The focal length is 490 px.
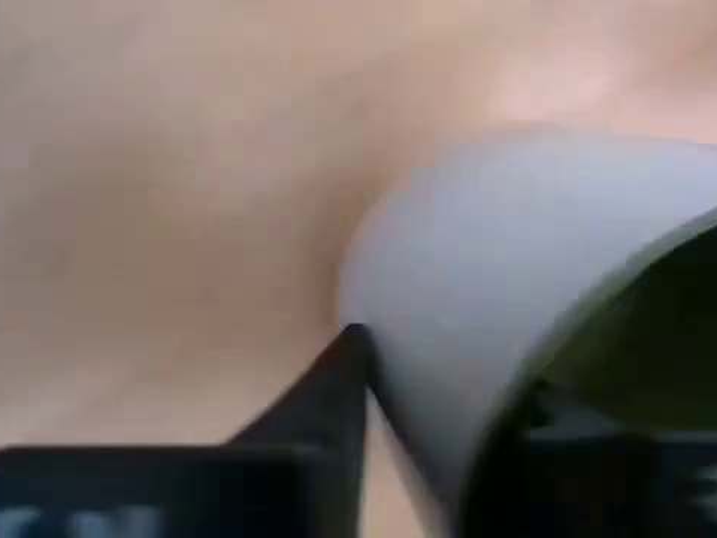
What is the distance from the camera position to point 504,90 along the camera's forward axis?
0.177 meters

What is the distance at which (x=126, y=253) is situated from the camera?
0.411 ft

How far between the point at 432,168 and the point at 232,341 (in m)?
0.086

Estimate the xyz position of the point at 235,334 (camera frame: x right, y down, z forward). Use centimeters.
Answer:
(-3.6, 1.9, 14.1)

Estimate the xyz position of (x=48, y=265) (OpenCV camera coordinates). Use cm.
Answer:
(-7.8, -0.1, 11.7)

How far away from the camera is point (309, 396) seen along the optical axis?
7.0 cm

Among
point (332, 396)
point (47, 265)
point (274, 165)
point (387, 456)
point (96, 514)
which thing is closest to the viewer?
point (96, 514)

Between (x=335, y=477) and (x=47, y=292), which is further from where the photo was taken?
(x=47, y=292)

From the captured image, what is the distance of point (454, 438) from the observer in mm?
79

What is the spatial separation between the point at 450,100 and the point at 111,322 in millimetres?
127

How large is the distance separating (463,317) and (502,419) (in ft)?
0.075

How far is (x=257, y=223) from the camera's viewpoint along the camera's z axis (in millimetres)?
141

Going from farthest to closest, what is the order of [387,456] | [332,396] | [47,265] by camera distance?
[387,456] > [47,265] > [332,396]

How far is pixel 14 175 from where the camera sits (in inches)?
4.41

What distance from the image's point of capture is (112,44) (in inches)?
4.67

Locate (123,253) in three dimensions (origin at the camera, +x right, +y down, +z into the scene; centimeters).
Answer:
(-6.2, -0.4, 12.5)

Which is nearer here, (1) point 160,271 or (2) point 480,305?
(2) point 480,305

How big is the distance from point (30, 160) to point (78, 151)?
0.42 inches

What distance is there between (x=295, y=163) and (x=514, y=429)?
104mm

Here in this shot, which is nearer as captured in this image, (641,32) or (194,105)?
(194,105)

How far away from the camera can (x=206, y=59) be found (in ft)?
0.424

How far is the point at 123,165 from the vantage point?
0.403ft
